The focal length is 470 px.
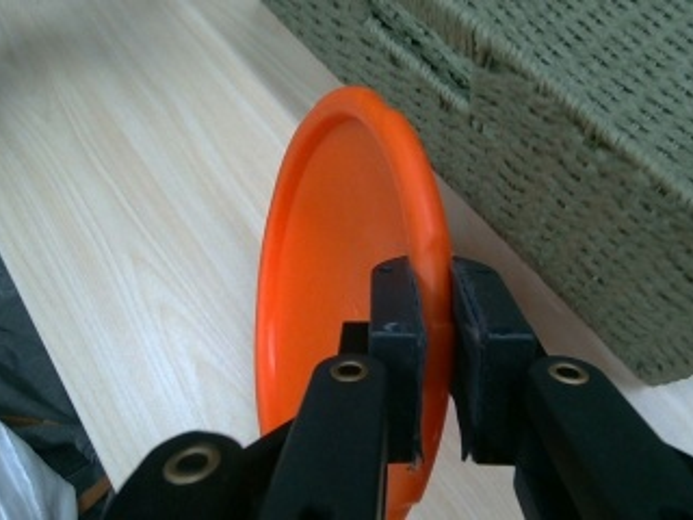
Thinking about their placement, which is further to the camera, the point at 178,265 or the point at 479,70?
the point at 178,265

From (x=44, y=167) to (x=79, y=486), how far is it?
0.235m

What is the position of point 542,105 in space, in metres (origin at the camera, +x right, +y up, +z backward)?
(0.074, 0.058, -0.171)

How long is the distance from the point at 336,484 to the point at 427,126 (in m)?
0.241

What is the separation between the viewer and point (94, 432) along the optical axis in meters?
0.270

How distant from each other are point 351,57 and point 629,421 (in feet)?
0.915

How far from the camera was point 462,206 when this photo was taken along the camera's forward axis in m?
0.283

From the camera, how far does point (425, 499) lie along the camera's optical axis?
9.00 inches

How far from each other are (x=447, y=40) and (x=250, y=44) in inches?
8.31

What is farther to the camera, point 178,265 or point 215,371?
point 178,265

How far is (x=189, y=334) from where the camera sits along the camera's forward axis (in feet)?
0.927

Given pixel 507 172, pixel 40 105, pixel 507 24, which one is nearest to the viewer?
pixel 507 172

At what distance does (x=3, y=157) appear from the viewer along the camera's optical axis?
358mm

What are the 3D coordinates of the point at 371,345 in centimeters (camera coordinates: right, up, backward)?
(0.4, -1.4, -7.5)

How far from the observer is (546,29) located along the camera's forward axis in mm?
315

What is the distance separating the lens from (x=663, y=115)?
0.910ft

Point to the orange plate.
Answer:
(343, 250)

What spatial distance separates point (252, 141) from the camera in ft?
1.071
